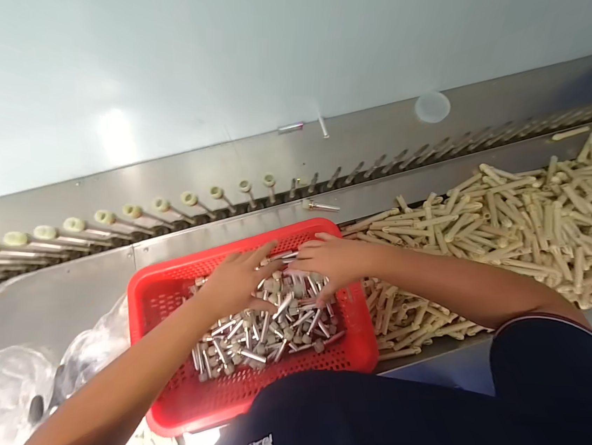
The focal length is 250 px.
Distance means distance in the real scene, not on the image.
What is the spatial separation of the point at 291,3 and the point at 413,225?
1080 mm

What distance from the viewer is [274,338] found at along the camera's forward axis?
2.238 ft

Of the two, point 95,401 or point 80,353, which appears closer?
point 95,401

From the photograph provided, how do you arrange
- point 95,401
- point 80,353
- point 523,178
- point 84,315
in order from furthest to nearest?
point 84,315, point 523,178, point 80,353, point 95,401

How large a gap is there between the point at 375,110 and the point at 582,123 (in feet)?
1.78

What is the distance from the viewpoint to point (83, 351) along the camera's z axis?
0.55m

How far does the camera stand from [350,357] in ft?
1.93

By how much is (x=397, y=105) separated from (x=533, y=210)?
0.43 metres

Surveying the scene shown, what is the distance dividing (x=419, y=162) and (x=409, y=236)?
202 mm

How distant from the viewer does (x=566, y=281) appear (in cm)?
60.7

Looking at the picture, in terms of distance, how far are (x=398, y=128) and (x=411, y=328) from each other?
0.56 m

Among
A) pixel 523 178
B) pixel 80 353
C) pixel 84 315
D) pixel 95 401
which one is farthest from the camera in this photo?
pixel 84 315

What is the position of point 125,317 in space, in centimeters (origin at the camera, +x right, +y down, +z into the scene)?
(-39.8, 22.2, 59.1)

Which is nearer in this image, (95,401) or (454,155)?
(95,401)

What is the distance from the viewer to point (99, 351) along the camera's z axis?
54.6cm

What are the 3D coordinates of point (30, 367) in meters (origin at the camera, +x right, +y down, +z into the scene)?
(-0.584, 0.319, 0.557)

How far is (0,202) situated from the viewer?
636mm

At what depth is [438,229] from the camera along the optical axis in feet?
2.00

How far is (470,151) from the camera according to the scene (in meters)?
0.70

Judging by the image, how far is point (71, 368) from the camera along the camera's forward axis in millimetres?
538

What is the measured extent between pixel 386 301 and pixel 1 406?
32.86 inches

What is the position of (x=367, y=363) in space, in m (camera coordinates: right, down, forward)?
(0.156, 0.305, 0.548)

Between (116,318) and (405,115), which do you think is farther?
(405,115)
